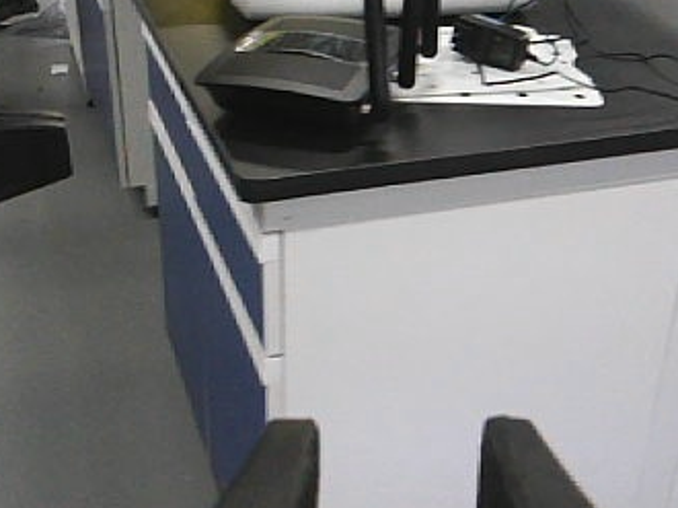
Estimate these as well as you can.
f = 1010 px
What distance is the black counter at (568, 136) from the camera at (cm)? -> 103.1 centimetres.
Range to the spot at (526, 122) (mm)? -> 1061 millimetres.
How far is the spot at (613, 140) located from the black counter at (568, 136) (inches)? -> 1.9 inches.
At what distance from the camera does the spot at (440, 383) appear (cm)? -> 115.5 centimetres.
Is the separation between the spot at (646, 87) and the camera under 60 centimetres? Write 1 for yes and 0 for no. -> 0
